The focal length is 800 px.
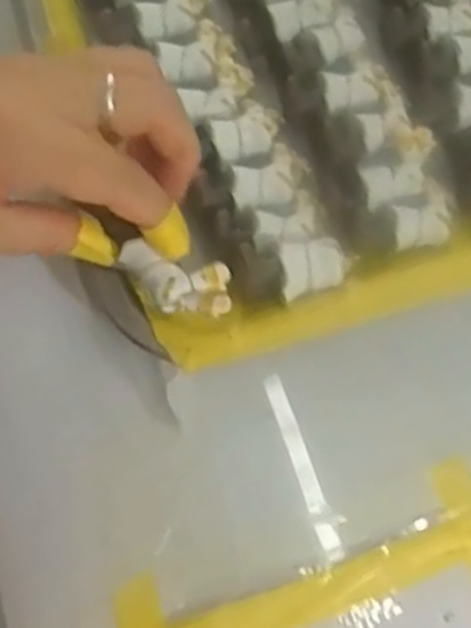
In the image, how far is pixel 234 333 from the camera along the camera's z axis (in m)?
0.29

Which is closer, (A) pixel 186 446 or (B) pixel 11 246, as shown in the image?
(B) pixel 11 246

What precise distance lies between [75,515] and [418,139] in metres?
0.19

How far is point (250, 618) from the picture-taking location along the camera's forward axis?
0.938 ft

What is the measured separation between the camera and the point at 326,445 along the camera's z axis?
0.982 feet

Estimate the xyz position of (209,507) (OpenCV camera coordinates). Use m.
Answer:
(-0.009, 0.067, 0.295)

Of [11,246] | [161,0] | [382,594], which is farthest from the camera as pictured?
[161,0]

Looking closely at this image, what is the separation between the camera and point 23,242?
0.26 metres

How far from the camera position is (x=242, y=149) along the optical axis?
305 mm

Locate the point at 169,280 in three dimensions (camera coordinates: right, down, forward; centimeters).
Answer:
(-2.2, -1.2, 27.1)

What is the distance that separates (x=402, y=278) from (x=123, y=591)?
14.7 cm

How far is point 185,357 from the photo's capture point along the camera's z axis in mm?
286

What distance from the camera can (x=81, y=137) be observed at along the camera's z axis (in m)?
0.24

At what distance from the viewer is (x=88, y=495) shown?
298 millimetres

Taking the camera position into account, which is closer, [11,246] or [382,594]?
[11,246]

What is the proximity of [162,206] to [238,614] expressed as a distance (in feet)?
0.46

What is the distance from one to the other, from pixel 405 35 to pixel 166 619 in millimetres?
241

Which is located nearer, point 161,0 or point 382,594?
point 382,594

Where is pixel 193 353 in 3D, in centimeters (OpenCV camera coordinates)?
(-1.5, 1.3, 28.6)

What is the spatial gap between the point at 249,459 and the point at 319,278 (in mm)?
70

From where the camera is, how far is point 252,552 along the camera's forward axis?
11.47 inches

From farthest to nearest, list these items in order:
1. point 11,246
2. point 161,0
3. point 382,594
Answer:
point 161,0 → point 382,594 → point 11,246

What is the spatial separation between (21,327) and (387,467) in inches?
5.70
